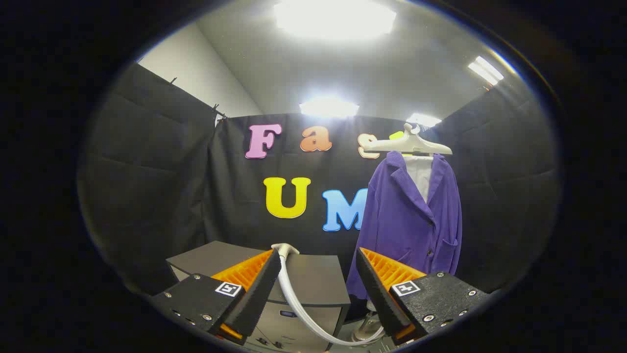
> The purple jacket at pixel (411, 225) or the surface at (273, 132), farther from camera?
My answer is the surface at (273, 132).
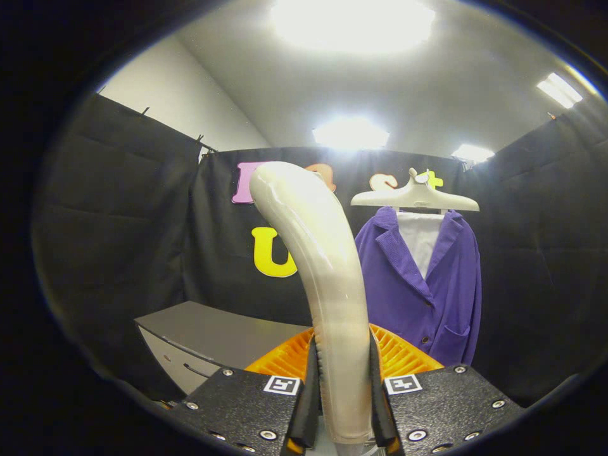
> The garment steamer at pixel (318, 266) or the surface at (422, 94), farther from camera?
My answer is the surface at (422, 94).
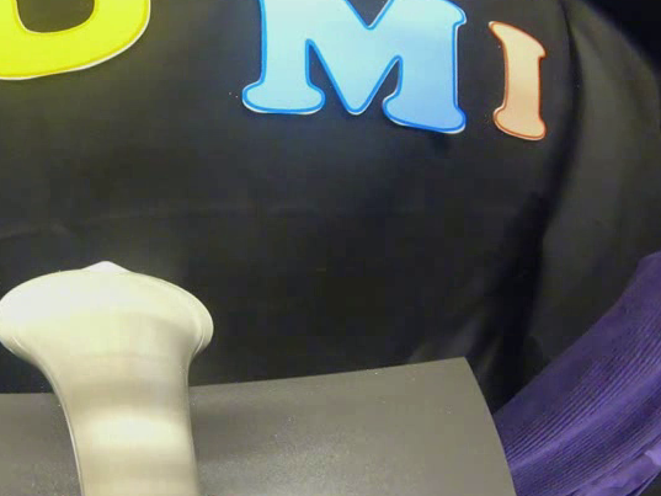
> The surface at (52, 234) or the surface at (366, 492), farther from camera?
My answer is the surface at (52, 234).
